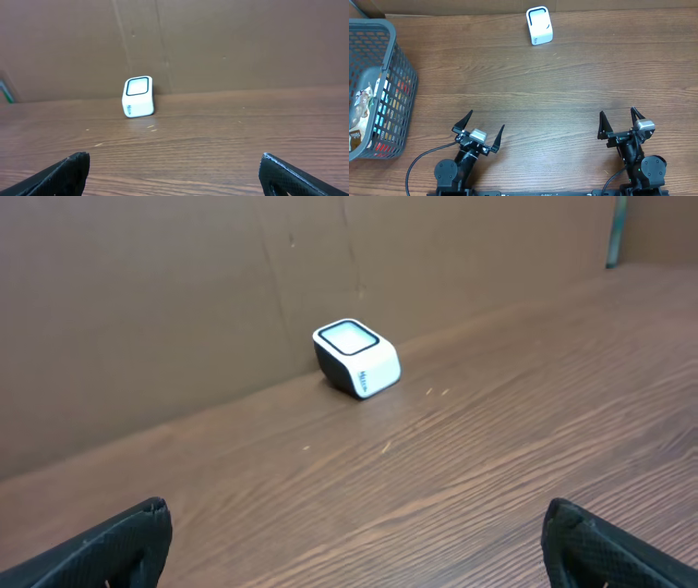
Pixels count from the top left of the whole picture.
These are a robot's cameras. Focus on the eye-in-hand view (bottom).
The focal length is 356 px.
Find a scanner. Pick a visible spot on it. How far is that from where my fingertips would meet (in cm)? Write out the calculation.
Where the fingertips would meet: at (346, 517), depth ~ 9.5 cm
Scanner: at (357, 360), depth ~ 51.4 cm
Ahead = object depth - fingertip depth = 51.4 - 9.5 = 41.9 cm
Right of the fingertips ~ 1.1 cm
Down from the fingertips ~ -8.2 cm
Straight-line distance = sqrt(ahead**2 + right**2 + down**2) = sqrt(41.9**2 + 1.1**2 + (-8.2)**2) = 42.7 cm
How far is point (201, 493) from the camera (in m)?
0.41
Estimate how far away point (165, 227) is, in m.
0.50
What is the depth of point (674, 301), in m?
0.63
